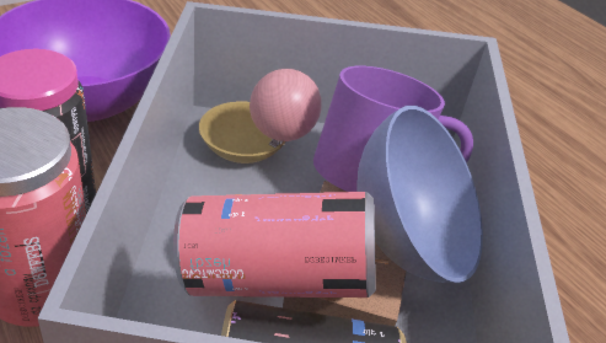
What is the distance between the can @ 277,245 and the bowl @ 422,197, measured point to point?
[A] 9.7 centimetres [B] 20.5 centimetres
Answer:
B
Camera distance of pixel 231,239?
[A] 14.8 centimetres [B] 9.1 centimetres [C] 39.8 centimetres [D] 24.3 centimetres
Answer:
C
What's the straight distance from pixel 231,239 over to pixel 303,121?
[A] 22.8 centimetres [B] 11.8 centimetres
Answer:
A
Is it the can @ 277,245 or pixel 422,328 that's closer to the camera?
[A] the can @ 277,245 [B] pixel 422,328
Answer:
A
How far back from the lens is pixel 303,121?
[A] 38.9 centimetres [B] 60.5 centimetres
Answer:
B
